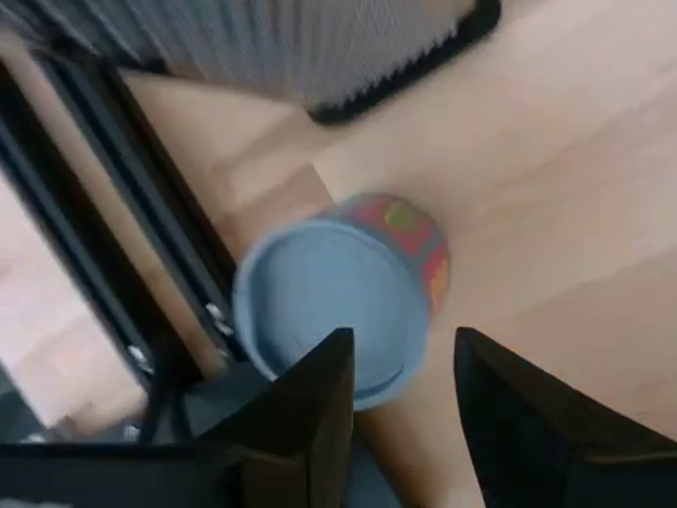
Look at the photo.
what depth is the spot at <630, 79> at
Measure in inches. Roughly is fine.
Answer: around 6 in
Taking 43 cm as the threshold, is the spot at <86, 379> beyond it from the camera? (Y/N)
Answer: N
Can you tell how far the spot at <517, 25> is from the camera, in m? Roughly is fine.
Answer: around 0.16 m
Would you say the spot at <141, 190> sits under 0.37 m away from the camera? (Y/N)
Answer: Y
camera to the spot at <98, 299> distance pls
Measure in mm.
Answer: around 230 mm
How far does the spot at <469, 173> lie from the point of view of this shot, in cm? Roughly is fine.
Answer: around 18 cm
